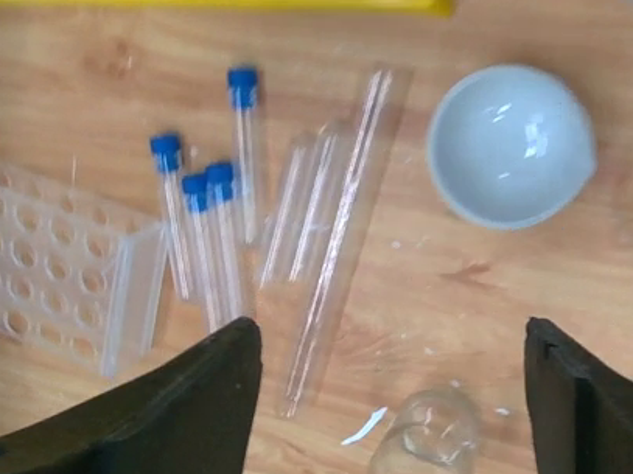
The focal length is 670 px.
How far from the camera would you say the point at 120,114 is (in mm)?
342

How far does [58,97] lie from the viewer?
35.2cm

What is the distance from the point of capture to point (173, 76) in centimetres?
32.8

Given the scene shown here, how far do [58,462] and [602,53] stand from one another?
0.833ft

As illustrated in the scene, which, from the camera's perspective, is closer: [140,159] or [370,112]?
[370,112]

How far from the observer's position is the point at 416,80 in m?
0.289

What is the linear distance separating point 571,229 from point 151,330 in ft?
0.722

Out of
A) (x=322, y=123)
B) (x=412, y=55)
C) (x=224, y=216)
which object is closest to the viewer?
(x=412, y=55)

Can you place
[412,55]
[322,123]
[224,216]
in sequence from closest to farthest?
[412,55], [322,123], [224,216]

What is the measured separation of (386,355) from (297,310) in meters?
0.049

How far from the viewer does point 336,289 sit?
32.7cm

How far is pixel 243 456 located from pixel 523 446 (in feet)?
0.723

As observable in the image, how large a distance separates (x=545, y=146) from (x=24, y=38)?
0.839 feet

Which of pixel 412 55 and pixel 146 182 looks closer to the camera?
pixel 412 55

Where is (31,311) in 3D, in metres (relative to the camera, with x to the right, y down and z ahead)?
(-0.153, 0.041, 0.390)

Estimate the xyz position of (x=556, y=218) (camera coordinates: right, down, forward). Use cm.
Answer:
(10.5, -0.8, 28.3)

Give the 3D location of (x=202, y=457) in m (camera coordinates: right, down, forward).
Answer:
(-0.018, 0.036, 0.112)

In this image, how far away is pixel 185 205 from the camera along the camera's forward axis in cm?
33.9

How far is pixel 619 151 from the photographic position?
26.6 cm

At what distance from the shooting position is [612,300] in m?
0.283

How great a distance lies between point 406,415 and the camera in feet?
1.047

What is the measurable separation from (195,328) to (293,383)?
0.058 metres

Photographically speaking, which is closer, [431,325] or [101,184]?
[431,325]
